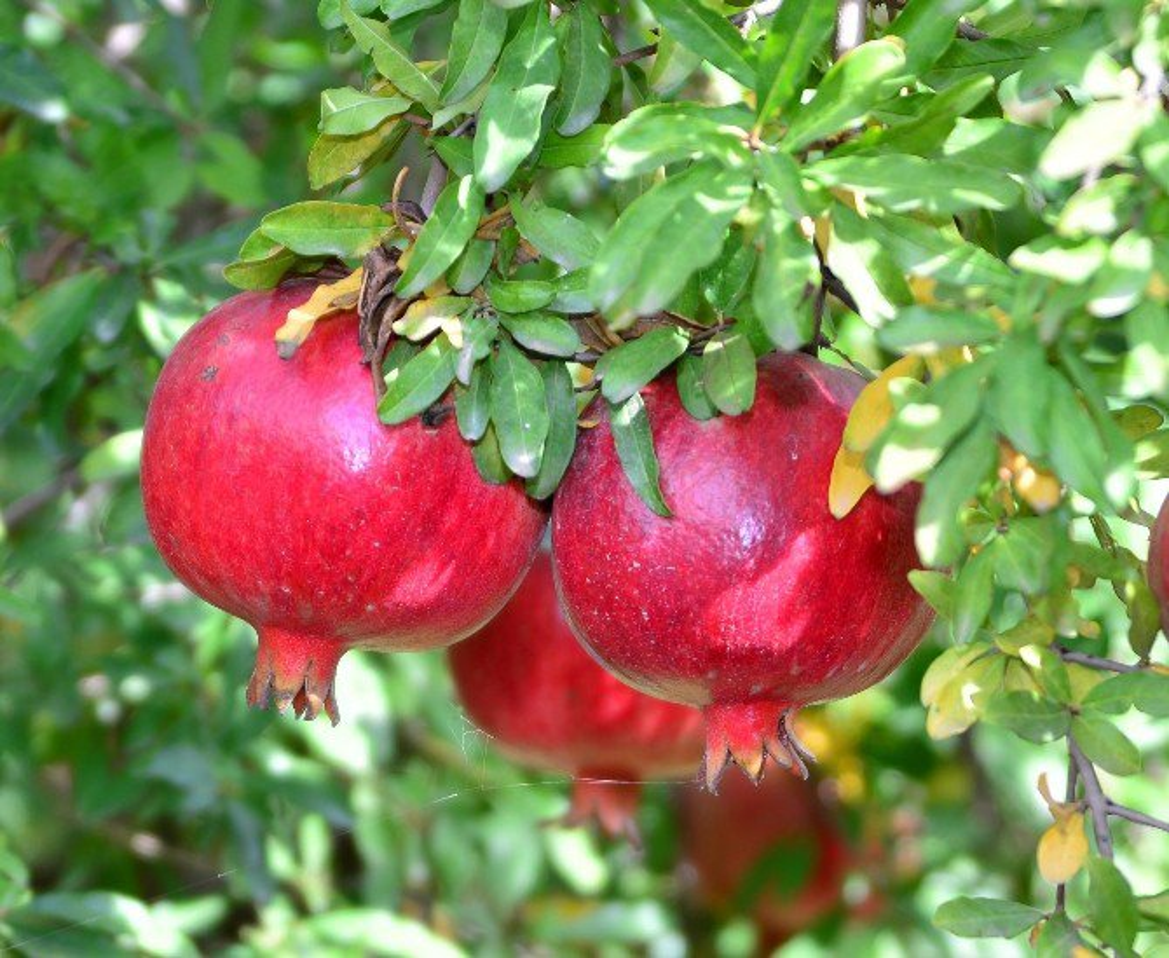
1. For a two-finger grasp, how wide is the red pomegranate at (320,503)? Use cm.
9.5
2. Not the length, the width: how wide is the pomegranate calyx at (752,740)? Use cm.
2.5
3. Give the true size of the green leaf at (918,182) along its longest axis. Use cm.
4.6
